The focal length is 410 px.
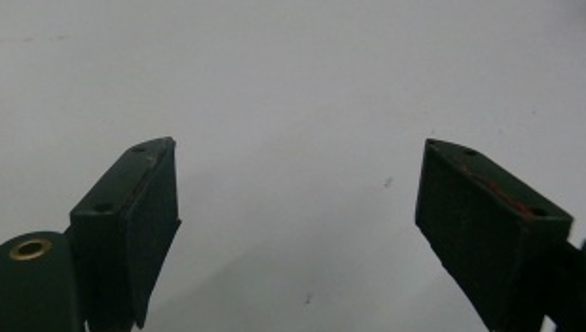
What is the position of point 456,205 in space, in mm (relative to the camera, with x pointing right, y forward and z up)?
(34, 89, -8)

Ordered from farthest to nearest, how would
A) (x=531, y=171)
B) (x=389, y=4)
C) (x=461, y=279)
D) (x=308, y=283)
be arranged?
(x=389, y=4) > (x=531, y=171) > (x=308, y=283) > (x=461, y=279)

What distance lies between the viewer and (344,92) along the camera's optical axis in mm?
177

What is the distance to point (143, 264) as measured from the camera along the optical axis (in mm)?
76

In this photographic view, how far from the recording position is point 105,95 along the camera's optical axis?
15.5cm

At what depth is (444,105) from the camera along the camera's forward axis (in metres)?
0.18

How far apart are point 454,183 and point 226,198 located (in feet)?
0.24

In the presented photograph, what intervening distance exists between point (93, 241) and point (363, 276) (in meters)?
0.08

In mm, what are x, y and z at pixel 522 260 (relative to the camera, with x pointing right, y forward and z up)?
(38, 72, -16)

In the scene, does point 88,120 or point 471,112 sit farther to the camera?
point 471,112

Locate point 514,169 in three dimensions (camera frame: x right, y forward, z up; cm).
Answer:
(8.4, 16.5, -0.1)

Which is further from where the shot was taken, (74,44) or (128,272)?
(74,44)

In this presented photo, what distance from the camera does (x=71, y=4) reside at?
0.19 meters

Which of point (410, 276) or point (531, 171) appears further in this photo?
point (531, 171)

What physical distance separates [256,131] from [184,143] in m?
0.03

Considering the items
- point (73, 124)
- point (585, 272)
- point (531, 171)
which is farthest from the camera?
point (531, 171)

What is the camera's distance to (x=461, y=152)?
0.309ft

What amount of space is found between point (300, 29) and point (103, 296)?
165mm

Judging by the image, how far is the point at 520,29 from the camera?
0.759 feet

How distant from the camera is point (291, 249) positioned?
0.13 metres

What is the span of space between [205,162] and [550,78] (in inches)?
6.78

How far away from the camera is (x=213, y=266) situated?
12.0 cm
